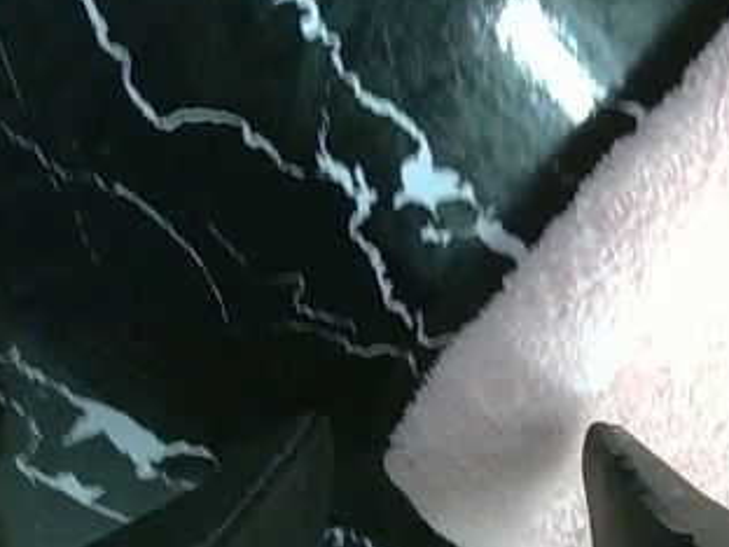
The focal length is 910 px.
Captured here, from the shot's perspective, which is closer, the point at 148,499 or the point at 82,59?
the point at 82,59

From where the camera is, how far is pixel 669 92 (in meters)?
0.146

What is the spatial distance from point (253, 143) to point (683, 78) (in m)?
0.070

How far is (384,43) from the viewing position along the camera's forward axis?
14.1 cm

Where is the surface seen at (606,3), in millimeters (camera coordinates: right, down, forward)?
(38, -42, 142)

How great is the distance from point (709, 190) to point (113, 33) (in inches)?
3.69

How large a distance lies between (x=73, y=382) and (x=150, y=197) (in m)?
0.033

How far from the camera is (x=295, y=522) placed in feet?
0.403

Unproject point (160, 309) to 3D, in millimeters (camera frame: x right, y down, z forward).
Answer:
(-32, 6, 149)

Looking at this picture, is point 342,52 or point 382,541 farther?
point 382,541

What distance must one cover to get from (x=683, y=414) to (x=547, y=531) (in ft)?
0.108

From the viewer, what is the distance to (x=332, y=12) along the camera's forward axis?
0.139 meters

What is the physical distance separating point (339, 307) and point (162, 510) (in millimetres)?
56

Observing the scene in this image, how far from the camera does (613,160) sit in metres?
0.147

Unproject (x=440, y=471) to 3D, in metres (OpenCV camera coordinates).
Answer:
(0.013, 0.035, 0.158)

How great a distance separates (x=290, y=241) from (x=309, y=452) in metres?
0.035

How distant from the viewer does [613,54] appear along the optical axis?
0.472ft

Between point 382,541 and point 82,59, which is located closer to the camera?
point 82,59

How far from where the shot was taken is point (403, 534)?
0.165 meters

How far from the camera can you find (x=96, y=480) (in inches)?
6.16

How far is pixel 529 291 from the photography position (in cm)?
15.0
